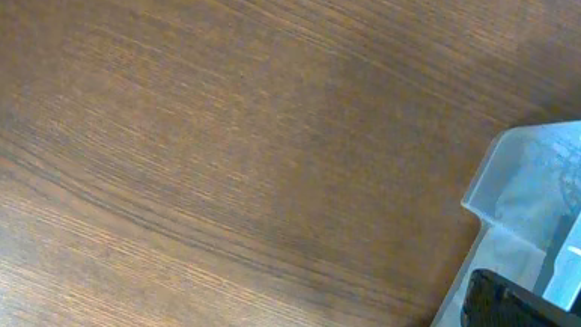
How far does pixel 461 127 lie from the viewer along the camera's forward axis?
0.367 m

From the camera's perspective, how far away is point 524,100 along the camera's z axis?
37.2cm

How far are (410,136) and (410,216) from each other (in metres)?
0.058

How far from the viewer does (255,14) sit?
1.104ft

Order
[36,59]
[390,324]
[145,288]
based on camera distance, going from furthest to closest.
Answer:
[390,324]
[145,288]
[36,59]

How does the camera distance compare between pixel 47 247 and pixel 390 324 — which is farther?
pixel 390 324

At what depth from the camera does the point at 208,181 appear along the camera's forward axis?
344 mm

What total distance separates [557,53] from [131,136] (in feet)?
1.024

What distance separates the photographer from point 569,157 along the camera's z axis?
0.298m

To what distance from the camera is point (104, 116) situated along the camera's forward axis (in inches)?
12.91

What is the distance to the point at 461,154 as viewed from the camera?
369 millimetres

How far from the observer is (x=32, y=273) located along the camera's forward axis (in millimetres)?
332

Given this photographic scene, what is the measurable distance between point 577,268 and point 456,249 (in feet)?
0.468

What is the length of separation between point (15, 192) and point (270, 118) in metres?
0.186

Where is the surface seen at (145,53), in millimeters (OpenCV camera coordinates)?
(-101, -77, 328)

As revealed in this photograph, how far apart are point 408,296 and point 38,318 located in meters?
0.267

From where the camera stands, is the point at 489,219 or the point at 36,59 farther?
the point at 489,219

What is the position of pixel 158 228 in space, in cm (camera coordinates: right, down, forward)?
(-9.4, 4.6, 34.2)

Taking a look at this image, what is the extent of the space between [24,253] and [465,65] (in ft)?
1.121

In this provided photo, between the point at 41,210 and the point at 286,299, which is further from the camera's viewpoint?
the point at 286,299

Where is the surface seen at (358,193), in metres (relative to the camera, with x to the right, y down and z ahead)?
(0.048, 0.021, 0.361)

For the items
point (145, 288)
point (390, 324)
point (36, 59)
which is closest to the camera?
point (36, 59)

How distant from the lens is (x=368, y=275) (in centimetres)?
36.9
